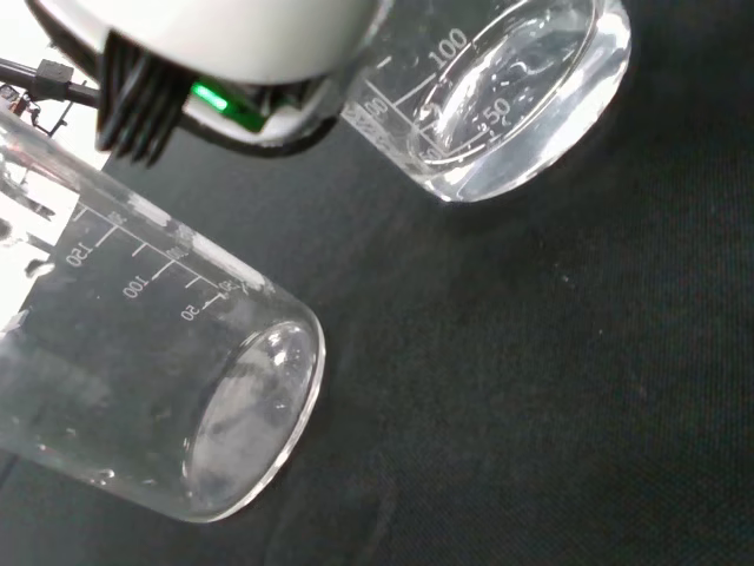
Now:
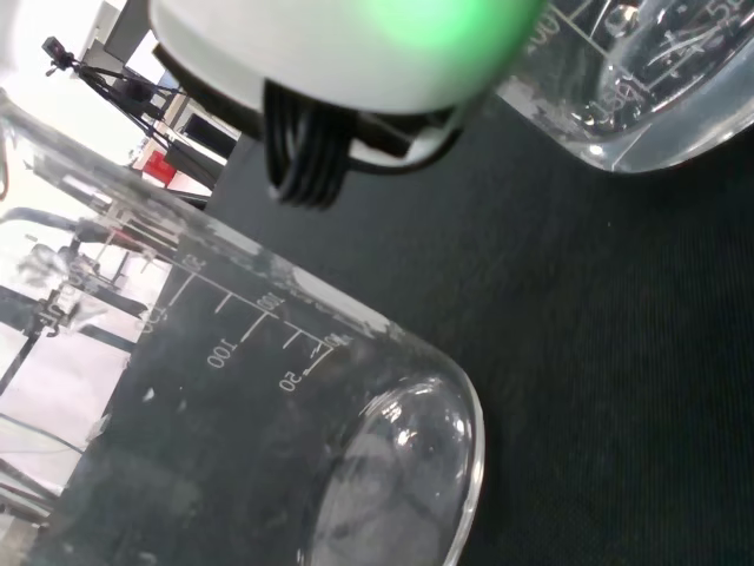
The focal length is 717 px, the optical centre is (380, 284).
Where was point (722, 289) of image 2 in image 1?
[479, 291]
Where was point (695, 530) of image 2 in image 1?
[420, 439]
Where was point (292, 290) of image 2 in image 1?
[194, 249]
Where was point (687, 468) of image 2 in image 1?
[427, 402]
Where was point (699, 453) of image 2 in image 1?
[435, 394]
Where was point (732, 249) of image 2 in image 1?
[492, 264]
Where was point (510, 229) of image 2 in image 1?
[380, 215]
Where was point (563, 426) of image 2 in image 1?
[372, 367]
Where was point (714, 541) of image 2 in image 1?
[426, 447]
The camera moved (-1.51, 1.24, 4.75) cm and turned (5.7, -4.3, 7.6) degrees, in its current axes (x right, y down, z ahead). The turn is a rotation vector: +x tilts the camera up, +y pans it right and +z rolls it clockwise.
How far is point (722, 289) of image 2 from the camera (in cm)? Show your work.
Match in image 1: (479, 291)
Lens distortion: small
With the camera's turn undone = (479, 291) rotated by (-5.7, 4.3, -7.6) degrees = (540, 346)
Parallax in x = 540 − 722 = -182 px
Pixels from centre = 540 − 380 = 160 px
Depth = (focal length × move right − pixels from centre × move ahead) / parallax = (717 × (-1.51) − 160 × 4.75) / (-182) = (-1082.67 − 760) / (-182) = -1842.67 / (-182) = 10.1 cm
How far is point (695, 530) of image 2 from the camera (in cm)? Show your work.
Match in image 1: (420, 439)
Lens distortion: small
With the camera's turn undone = (420, 439) rotated by (-5.7, 4.3, -7.6) degrees = (502, 506)
Parallax in x = 502 − 695 = -193 px
Pixels from centre = 502 − 380 = 122 px
Depth = (focal length × move right − pixels from centre × move ahead) / parallax = (717 × (-1.51) − 122 × 4.75) / (-193) = (-1082.67 − 579.5) / (-193) = -1662.17 / (-193) = 8.6 cm
